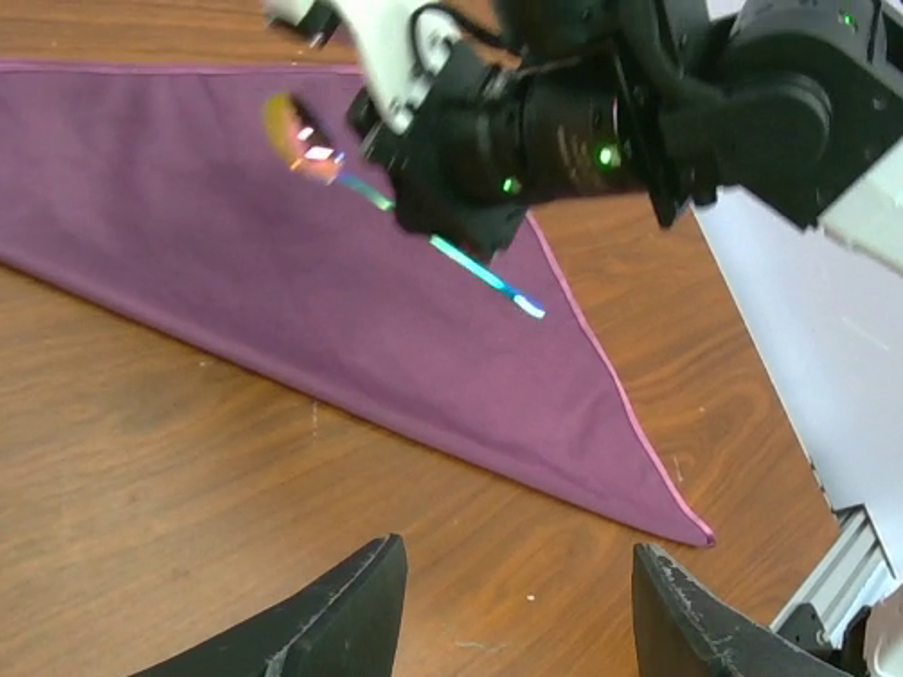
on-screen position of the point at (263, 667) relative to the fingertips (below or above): below
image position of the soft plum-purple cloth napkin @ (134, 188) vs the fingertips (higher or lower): higher
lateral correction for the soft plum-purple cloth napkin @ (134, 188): left
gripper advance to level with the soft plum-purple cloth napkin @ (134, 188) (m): 0.285
